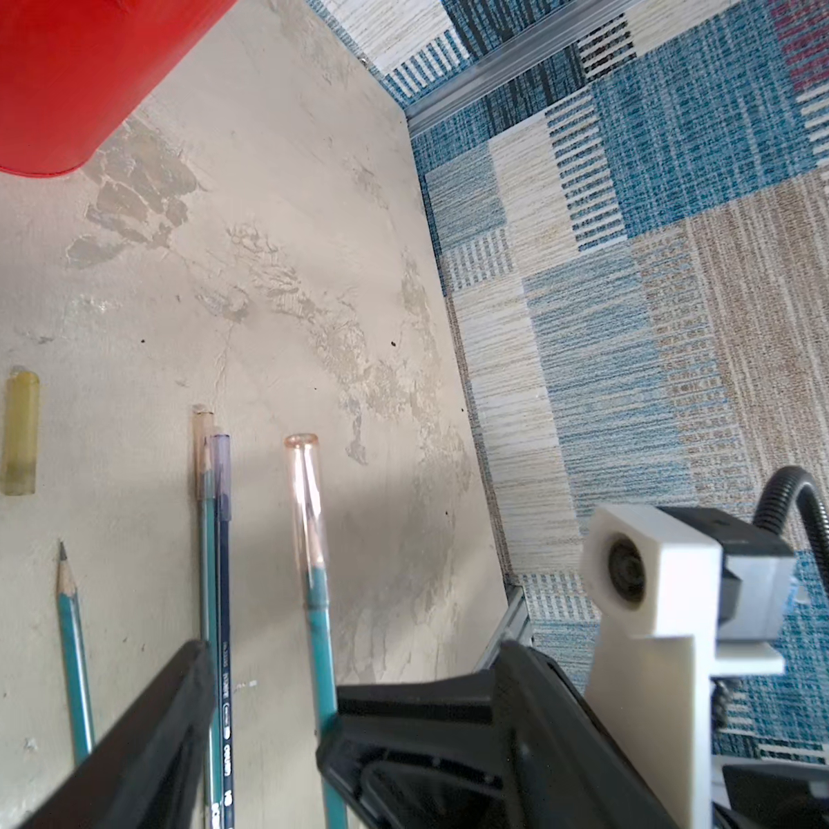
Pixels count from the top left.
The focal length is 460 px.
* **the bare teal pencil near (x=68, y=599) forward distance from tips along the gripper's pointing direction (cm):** 7.4
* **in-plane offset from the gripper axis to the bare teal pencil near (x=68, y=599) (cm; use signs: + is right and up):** [-11.9, -6.7]
